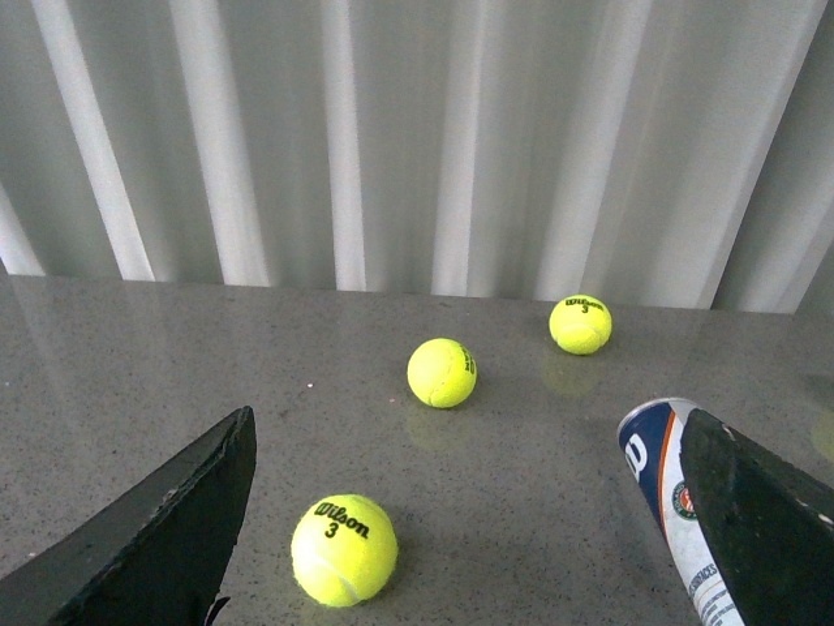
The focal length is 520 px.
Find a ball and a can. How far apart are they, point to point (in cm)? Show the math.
Ball: pixel (343, 551), depth ~ 31.2 cm
Can: pixel (649, 431), depth ~ 35.8 cm
Offset across the image ~ 21.5 cm
Depth offset = 35.8 - 31.2 = 4.6 cm
Straight-line distance = sqrt(offset across the image**2 + depth offset**2) = sqrt(21.5**2 + 4.6**2) = 22.0 cm
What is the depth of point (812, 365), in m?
0.62
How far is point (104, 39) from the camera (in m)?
0.55
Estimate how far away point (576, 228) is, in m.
0.66
